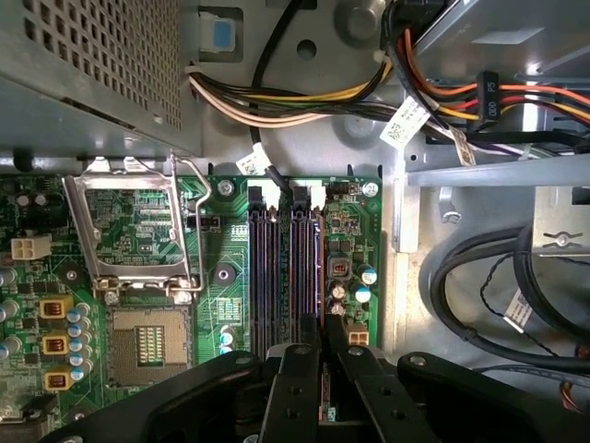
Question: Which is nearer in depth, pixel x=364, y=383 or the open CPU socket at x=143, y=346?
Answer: pixel x=364, y=383

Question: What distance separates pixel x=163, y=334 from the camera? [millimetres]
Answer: 185 mm

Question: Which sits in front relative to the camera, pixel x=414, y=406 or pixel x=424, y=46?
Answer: pixel x=414, y=406

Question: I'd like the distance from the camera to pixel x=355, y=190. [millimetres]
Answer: 184 mm

